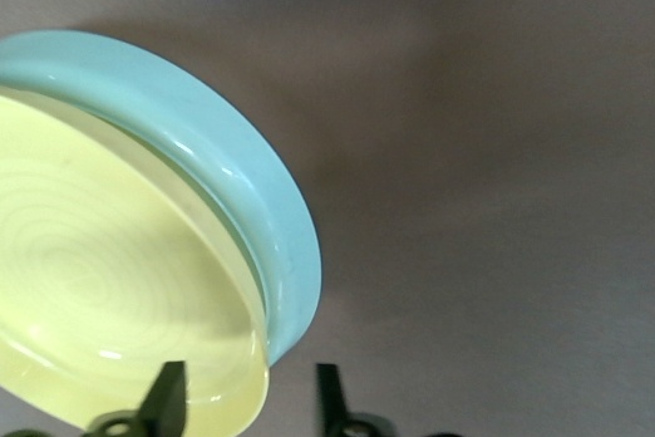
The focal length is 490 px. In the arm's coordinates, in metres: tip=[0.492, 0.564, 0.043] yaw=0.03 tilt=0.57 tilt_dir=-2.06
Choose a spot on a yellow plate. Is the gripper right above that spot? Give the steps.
Yellow plate: at (50, 249)
Where the gripper would land: (266, 355)
Gap right in the picture: about -0.086 m
Gap up in the picture: about 0.027 m
Picture right, in the arm's axes = (cos(yaw), sin(yaw)) = (cos(0.03), sin(0.03)) = (1.000, 0.030)
Picture up, in the arm's axes = (-sin(yaw), cos(yaw)) = (-0.030, 1.000)
Move = gap right * picture right + gap up * picture up = -0.086 * (1.000, 0.030) + 0.027 * (-0.030, 1.000) = (-0.087, 0.024) m
New position = tip + move = (0.492, 0.564) + (-0.087, 0.024) = (0.405, 0.588) m
Distance to move = sqrt((-0.087)^2 + 0.024^2) = 0.090 m
Lined up (within 0.02 m)? 0.090 >= 0.02, so no
